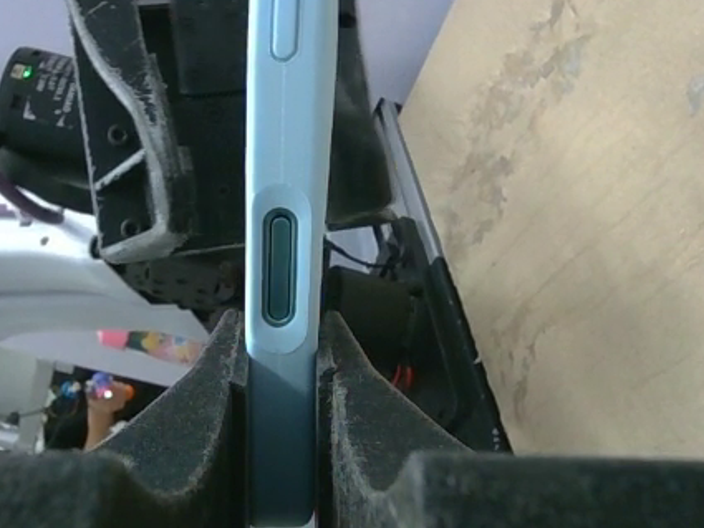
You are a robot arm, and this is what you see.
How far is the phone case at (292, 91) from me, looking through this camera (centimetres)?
9.5 centimetres, roughly.
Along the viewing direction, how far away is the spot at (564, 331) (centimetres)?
I'd estimate 34.9 centimetres.
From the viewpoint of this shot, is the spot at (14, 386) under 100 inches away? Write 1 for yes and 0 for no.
1
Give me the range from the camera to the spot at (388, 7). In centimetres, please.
The depth is 63.7 centimetres.
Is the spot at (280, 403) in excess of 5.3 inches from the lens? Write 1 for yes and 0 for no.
0
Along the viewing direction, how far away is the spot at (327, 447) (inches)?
I'd estimate 3.1 inches.
